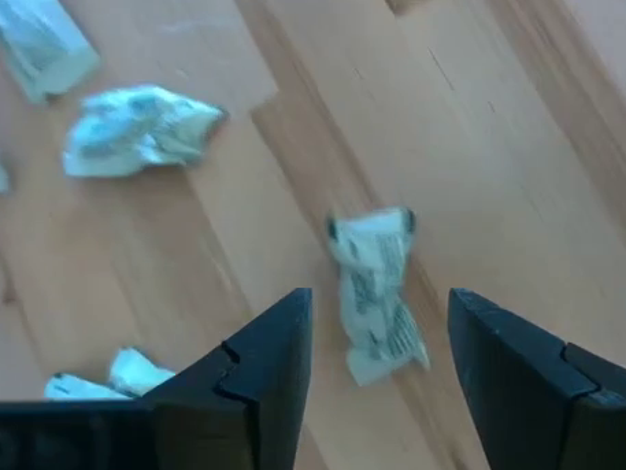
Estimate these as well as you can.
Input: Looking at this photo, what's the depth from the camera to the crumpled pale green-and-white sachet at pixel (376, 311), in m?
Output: ~0.13 m.
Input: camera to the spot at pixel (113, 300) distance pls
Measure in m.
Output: ~0.17 m.
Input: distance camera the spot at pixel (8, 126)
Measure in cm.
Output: ~19 cm.
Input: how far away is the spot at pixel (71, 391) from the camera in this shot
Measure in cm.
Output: ~17 cm.
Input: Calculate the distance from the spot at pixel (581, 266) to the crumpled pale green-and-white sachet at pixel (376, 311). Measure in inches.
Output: ~2 in.
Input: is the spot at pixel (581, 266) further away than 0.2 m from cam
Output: No.
